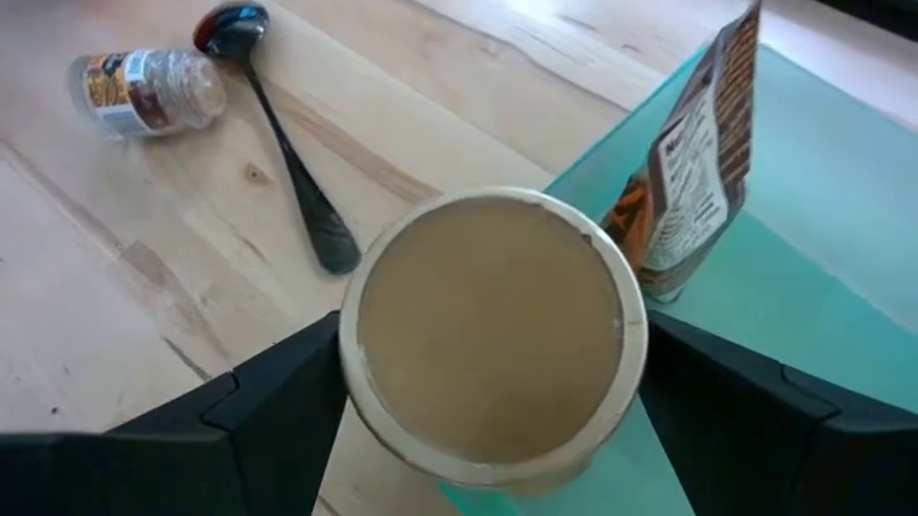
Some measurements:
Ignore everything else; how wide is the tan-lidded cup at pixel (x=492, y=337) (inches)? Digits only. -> 2.2
